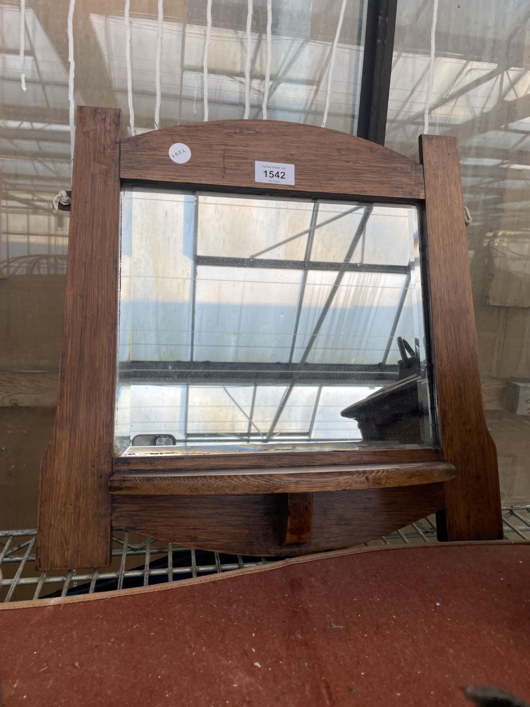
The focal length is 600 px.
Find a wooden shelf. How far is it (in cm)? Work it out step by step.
Position in the image: (281, 478)
Edge pixels: (108, 484), (453, 473)
Size in the image = √((453 − 108)² + (484 − 473)²) = 345 px
Physical size ≈ 36.9 cm
Distance = focal length × physical size ÷ size in the image = 600 × 36.9 ÷ 345 = 64.2 cm
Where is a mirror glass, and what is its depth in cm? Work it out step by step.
Position in the image: (267, 326)
Edge pixels: (120, 317), (423, 334)
Size in the image = √((423 − 120)² + (334 − 317)²) = 303 px
Physical size ≈ 36.9 cm
Distance = focal length × physical size ÷ size in the image = 600 × 36.9 ÷ 303 = 73.1 cm
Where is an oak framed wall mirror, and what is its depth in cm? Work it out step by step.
Position in the image: (264, 344)
Edge pixels: (69, 245), (497, 471)
Size in the image = √((497 − 69)² + (471 − 245)²) = 484 px
Physical size ≈ 58.0 cm
Distance = focal length × physical size ÷ size in the image = 600 × 58.0 ÷ 484 = 71.9 cm
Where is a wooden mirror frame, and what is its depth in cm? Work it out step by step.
Position in the image: (263, 478)
Edge pixels: (256, 121), (259, 552)
Size in the image = √((259 − 256)² + (552 − 121)²) = 431 px
Physical size ≈ 49.7 cm
Distance = focal length × physical size ÷ size in the image = 600 × 49.7 ÷ 431 = 69.2 cm
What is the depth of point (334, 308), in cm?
75.9
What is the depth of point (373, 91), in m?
0.931
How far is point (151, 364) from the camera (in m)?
0.704
